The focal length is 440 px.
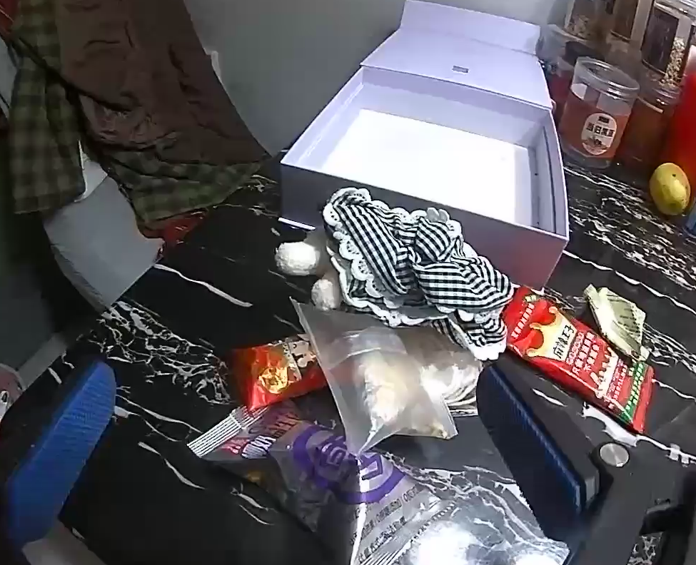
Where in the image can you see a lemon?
(670, 188)

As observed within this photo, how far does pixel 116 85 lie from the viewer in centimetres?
63.4

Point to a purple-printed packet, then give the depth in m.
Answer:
[351, 472], 0.184 m

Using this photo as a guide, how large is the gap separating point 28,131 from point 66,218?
172 mm

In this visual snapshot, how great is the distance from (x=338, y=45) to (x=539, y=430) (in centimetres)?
80.7

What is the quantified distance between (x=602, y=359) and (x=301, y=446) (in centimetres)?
21.9

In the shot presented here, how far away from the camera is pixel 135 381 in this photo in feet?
0.827

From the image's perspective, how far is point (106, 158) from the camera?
701 millimetres

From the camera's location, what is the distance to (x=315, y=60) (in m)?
0.782

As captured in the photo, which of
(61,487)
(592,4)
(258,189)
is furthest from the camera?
(592,4)

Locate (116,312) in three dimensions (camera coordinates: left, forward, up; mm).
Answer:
(166, 285, -25)

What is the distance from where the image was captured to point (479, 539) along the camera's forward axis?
20.5 centimetres

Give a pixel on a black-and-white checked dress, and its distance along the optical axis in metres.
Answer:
(401, 265), 0.226 metres

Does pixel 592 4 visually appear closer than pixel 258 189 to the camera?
No

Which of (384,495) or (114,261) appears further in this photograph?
(114,261)

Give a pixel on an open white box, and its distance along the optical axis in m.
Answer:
(437, 151), 0.442 m

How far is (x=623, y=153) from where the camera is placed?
0.468 meters

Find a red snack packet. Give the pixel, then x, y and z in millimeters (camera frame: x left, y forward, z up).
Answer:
(276, 372), at (38, 234, -50)

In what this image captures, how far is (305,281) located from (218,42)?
0.782m

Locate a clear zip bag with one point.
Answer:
(387, 387)

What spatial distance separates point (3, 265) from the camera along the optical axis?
30.03 inches

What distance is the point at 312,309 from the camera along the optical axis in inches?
9.36

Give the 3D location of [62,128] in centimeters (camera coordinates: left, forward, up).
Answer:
(46.8, 57.7, 24.8)
